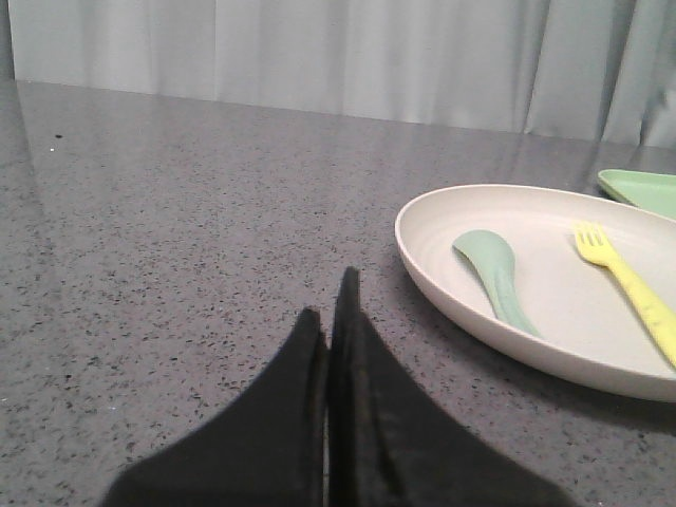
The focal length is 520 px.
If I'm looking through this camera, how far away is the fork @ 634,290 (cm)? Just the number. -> 30.6
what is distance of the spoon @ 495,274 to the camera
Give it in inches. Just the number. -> 12.1
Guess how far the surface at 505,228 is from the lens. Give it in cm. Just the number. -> 38.9
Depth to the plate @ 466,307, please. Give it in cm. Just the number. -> 23.8
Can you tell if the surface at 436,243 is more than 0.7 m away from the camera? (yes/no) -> no
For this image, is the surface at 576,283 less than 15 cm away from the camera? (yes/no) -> no
